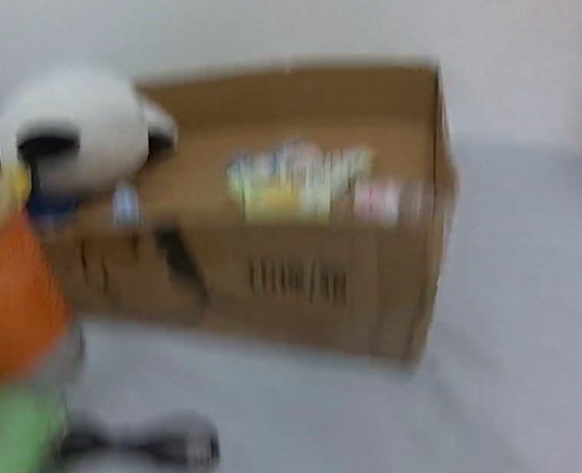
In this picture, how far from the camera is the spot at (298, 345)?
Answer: 0.229 metres
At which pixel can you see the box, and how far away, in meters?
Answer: (273, 285), 0.211 metres
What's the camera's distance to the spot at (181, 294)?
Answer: 0.234 metres
